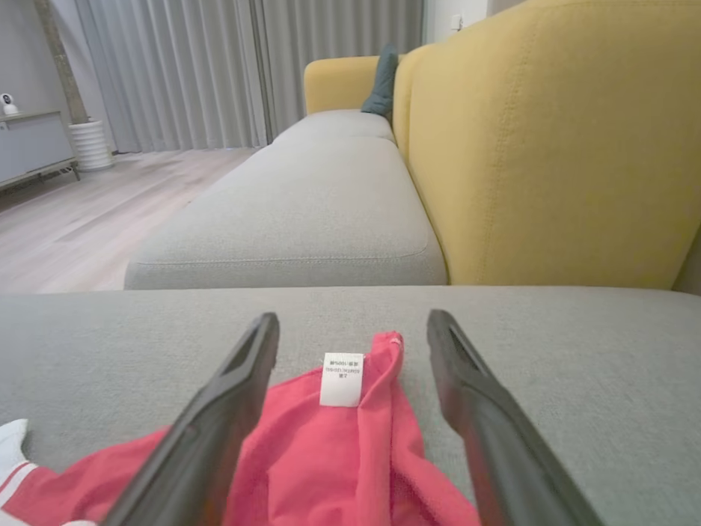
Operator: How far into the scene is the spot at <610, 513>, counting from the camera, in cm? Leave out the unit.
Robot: 18.3
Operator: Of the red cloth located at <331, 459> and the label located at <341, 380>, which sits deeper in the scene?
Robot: label
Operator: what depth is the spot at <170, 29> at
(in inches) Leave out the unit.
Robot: 131.7
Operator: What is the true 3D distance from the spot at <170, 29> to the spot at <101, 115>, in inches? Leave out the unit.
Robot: 41.7
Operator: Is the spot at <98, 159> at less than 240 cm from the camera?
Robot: No
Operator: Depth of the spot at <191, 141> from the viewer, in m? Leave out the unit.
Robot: 3.750
